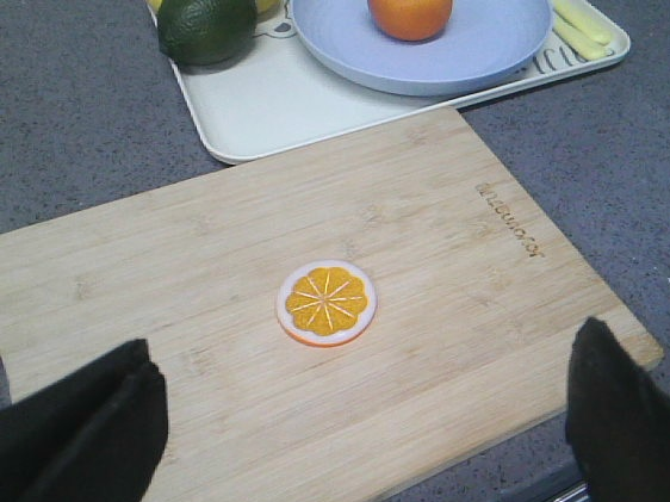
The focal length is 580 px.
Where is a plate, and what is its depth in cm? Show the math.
Position in the image: (489, 38)
Endpoints: (308, 48), (539, 48)
Size in pixels = 539 - 308 = 231 px
Real size ~ 19.2 cm
Distance from the camera = focal length * real size / size in pixels = 580 * 19.2 / 231 = 48.2 cm
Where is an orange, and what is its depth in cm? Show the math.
Position in the image: (411, 20)
Endpoints: (374, 20), (447, 20)
Size in pixels = 447 - 374 = 73 px
Real size ~ 6.3 cm
Distance from the camera = focal length * real size / size in pixels = 580 * 6.3 / 73 = 50.1 cm
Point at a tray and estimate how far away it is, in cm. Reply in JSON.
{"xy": [268, 104], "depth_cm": 46.8}
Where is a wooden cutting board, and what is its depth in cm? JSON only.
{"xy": [292, 435], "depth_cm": 28.8}
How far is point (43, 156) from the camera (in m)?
0.43
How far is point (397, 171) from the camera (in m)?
0.41
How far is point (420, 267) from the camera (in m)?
0.35
